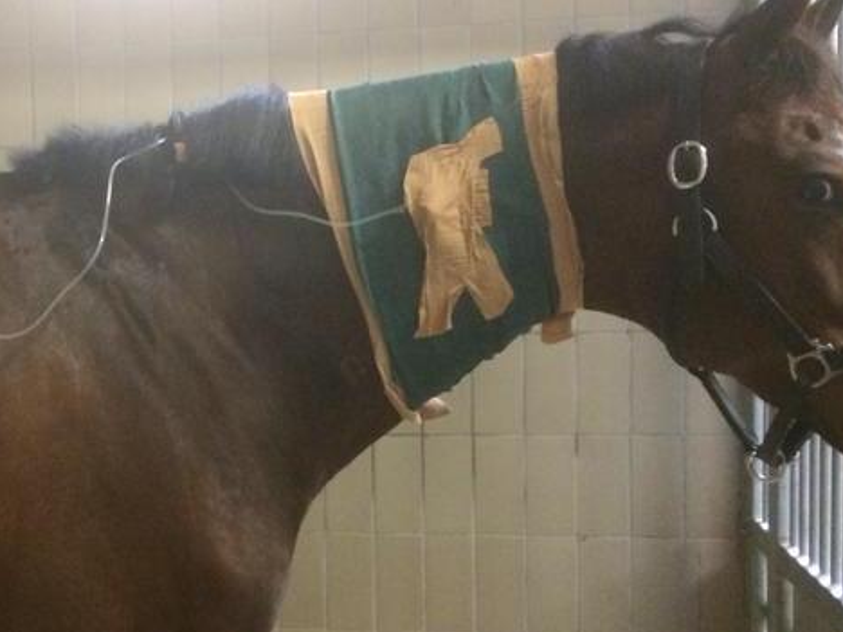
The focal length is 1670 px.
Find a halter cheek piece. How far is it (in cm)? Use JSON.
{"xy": [791, 334], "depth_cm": 185.3}
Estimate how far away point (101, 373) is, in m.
1.959
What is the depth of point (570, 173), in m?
1.907
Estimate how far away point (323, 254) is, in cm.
198.5
